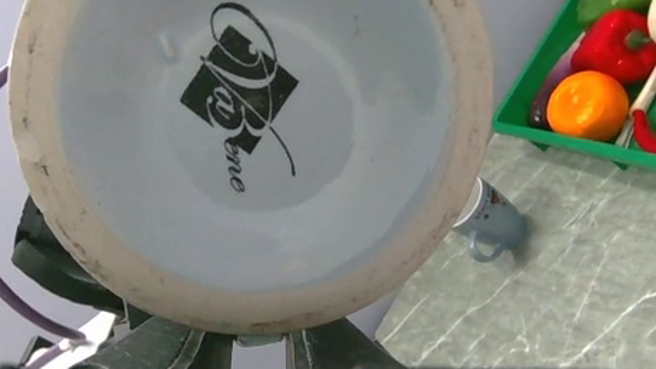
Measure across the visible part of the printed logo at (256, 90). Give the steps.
Actual size: about 1.6 cm
Endpoints: (204, 120), (288, 72)
Size in pixels = sqrt((288 - 204)^2 + (120 - 72)^2) = 97 px
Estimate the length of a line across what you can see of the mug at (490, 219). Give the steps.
Actual size: about 6.4 cm
Endpoints: (469, 241), (508, 202)
Size in pixels = sqrt((508 - 469)^2 + (241 - 202)^2) = 55 px
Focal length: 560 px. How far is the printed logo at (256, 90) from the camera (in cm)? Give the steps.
Distance from the camera = focal length * actual size / size in pixels = 560 * 1.6 / 97 = 9.2 cm
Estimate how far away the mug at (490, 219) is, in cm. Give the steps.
Distance from the camera = focal length * actual size / size in pixels = 560 * 6.4 / 55 = 65.2 cm
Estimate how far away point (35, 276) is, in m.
0.305
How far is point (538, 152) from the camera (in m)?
0.709
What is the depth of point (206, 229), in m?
0.086
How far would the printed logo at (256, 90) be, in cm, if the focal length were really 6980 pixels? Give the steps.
Distance from the camera = focal length * actual size / size in pixels = 6980 * 1.6 / 97 = 115.1 cm
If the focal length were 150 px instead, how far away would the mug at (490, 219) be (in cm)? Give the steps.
Distance from the camera = focal length * actual size / size in pixels = 150 * 6.4 / 55 = 17.5 cm
